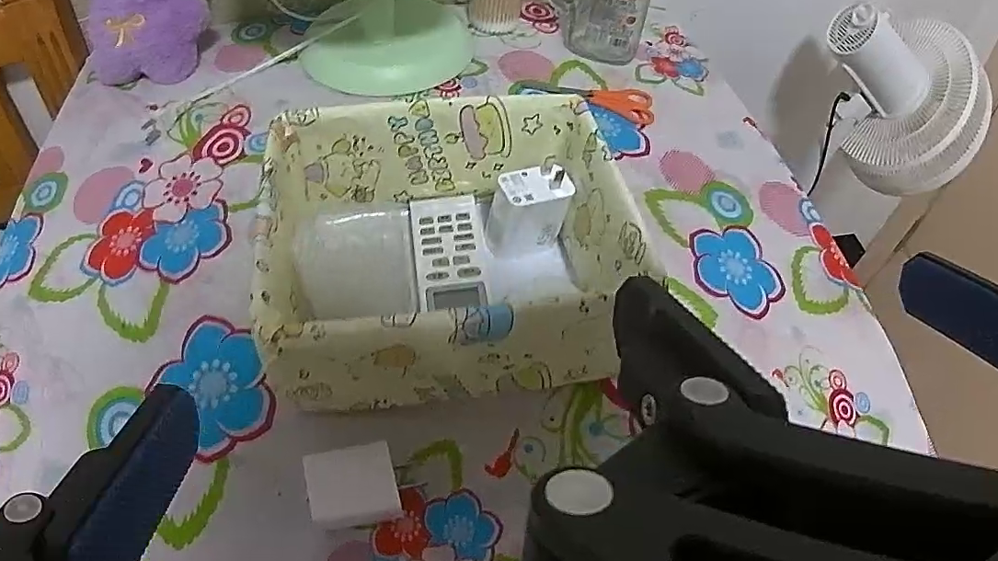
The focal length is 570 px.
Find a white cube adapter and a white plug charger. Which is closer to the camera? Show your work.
White cube adapter: pixel (351, 485), depth: about 26.2 cm
White plug charger: pixel (531, 204), depth: about 33.6 cm
Comparison: 26.2 < 33.6
Answer: white cube adapter
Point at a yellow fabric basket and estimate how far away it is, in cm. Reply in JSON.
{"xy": [443, 365], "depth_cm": 26.9}
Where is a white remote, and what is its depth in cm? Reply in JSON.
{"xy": [448, 250], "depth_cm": 35.3}
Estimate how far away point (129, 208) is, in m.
0.41
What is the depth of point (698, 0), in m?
0.66
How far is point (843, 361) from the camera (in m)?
0.32
